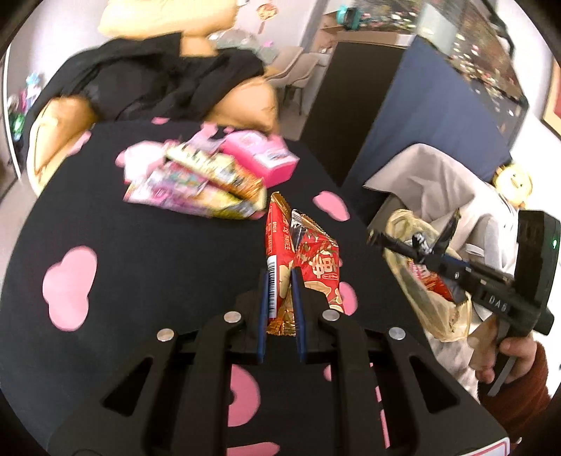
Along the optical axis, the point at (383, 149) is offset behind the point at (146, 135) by 18.3 cm.
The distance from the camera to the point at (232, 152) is 34.3 cm.
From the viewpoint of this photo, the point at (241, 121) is 52.9 cm away.
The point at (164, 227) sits 22.1 cm from the camera.
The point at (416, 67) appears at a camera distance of 33.8 cm.
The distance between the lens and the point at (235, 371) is 14.6 cm.
